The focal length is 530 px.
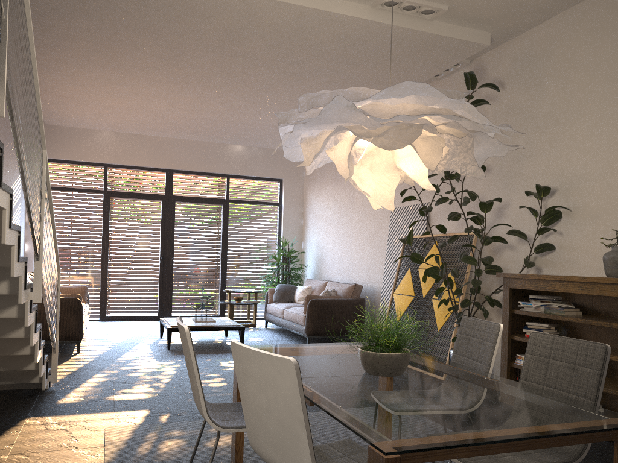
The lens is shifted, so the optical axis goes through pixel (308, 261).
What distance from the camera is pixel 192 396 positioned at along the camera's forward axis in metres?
4.67

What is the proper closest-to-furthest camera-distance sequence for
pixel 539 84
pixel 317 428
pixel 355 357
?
pixel 355 357 < pixel 317 428 < pixel 539 84

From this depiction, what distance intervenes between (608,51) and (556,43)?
2.01 ft

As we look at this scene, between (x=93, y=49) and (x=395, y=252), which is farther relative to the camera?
(x=395, y=252)

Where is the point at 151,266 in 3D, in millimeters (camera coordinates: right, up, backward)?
(-3010, -113, -10230)

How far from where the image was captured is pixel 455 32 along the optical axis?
5.16 m

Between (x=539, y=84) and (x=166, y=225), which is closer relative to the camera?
(x=539, y=84)

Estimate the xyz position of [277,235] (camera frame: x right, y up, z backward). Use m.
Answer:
(-0.66, 0.53, -11.10)

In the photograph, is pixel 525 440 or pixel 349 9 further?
pixel 349 9

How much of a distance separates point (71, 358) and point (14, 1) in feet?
15.7

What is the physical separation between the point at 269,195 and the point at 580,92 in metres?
7.16

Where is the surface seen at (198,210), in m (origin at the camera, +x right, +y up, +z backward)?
(-2.18, 1.00, -10.53)

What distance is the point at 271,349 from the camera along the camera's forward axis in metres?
2.98

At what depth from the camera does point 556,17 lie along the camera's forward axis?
490 centimetres

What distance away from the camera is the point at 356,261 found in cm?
866

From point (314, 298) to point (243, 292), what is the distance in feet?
8.17

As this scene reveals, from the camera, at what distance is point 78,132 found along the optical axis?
9600 millimetres

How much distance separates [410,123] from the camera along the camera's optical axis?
2.05 m

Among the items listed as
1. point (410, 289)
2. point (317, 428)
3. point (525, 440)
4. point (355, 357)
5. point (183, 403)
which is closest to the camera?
point (525, 440)

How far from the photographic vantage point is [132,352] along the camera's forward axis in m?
6.71

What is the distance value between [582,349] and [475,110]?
110cm

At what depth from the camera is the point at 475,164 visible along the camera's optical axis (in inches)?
92.8

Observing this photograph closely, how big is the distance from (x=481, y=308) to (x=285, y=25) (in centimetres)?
329
